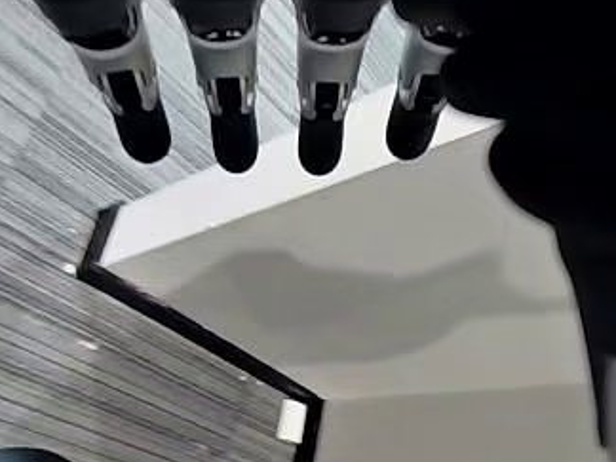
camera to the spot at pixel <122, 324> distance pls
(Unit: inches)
It's roughly 33.8 inches from the lens.

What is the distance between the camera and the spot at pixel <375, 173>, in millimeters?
The depth is 544 millimeters.

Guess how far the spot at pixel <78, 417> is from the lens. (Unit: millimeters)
It's 774 millimeters away.

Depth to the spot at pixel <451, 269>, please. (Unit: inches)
I'd estimate 25.3 inches.

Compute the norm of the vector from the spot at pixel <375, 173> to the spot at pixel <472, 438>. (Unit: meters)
Around 0.515 meters, point to point.

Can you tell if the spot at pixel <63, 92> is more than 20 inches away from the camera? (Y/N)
Y

